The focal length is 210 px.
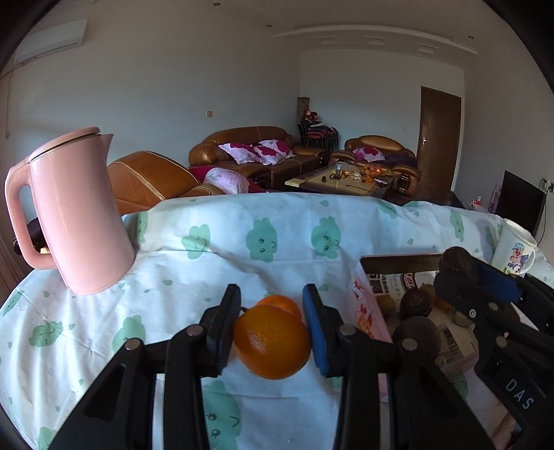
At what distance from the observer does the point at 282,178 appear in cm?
239.7

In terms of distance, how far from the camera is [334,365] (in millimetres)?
64

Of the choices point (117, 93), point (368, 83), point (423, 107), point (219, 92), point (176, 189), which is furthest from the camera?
point (368, 83)

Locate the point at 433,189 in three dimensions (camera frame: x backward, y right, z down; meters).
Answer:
(-3.307, 3.326, -0.959)

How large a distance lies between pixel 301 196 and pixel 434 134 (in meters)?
4.47

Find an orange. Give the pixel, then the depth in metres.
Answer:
[271, 345], 0.082 metres

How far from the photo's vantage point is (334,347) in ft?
0.23

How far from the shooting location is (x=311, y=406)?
0.402 feet

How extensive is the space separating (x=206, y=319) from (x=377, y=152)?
379.2cm

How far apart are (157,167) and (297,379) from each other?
1201 mm

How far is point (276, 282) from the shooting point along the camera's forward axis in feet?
0.82

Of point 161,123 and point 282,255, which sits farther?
point 161,123

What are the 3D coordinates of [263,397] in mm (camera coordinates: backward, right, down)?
(-132, -6, 126)

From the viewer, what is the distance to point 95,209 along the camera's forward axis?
0.20 m

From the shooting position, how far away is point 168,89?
1779 millimetres

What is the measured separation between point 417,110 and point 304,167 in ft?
9.13

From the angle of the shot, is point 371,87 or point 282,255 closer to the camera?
point 282,255

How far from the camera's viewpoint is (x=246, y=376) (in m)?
0.15

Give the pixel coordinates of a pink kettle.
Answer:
(77, 212)
